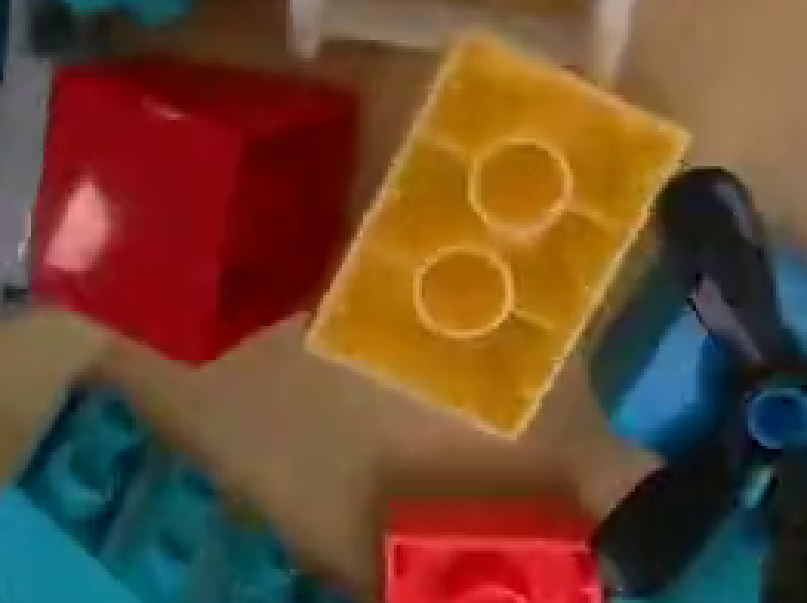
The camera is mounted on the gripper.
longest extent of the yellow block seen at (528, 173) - 47 mm.
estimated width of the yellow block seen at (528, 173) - 31 mm.
